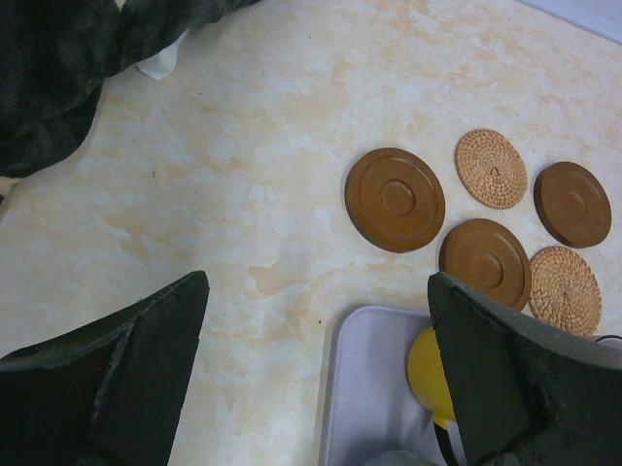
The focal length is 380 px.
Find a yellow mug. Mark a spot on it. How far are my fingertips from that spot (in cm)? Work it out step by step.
Where the fingertips would meet: at (318, 282), depth ≈ 14.9 cm
Yellow mug: at (426, 376), depth ≈ 31.1 cm
Forward = object depth − fingertip depth = 31.1 − 14.9 = 16.2 cm
Right of the fingertips ≈ 9.0 cm
Down from the fingertips ≈ 9.8 cm
Distance = √(forward² + right² + down²) = √(16.2² + 9.0² + 9.8²) = 21.0 cm
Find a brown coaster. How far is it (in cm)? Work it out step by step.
Position in the image: (394, 193)
Edges: (357, 162), (433, 238)
Size in pixels = √((433 − 357)² + (238 − 162)²) = 107 px
Real size ≈ 10.8 cm
Depth = focal length × real size / size in pixels = 380 × 10.8 / 107 = 38.4 cm
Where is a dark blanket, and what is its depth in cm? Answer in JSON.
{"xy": [61, 46], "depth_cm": 21.1}
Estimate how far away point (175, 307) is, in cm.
11.8
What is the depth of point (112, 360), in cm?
8.3
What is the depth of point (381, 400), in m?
0.330
